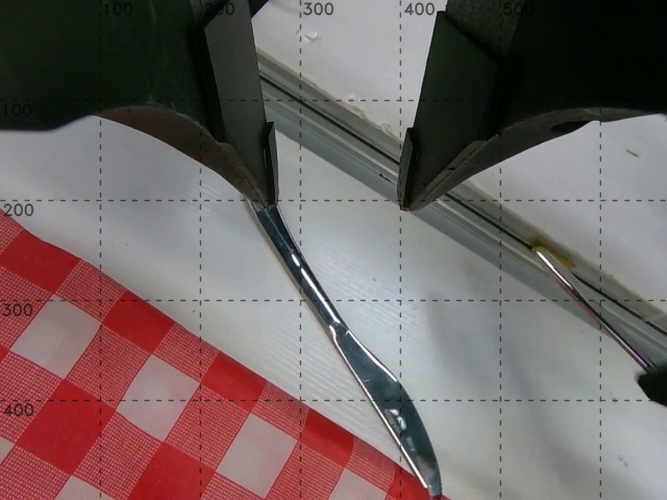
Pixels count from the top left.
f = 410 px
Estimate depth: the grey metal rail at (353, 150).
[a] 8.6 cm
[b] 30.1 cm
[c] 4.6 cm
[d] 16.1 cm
[b] 30.1 cm
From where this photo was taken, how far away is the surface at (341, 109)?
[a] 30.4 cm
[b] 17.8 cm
[a] 30.4 cm
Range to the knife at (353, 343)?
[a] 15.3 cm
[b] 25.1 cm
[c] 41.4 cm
[b] 25.1 cm
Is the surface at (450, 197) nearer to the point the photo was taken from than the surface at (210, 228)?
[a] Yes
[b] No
[b] No
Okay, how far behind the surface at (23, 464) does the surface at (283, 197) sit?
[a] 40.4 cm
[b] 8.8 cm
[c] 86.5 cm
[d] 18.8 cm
[b] 8.8 cm
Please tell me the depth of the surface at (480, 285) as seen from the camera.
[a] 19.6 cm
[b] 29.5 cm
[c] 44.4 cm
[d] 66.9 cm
[b] 29.5 cm
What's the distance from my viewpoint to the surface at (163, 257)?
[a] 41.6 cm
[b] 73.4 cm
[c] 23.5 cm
[c] 23.5 cm
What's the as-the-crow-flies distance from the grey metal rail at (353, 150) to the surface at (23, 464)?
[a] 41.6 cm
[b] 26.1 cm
[b] 26.1 cm
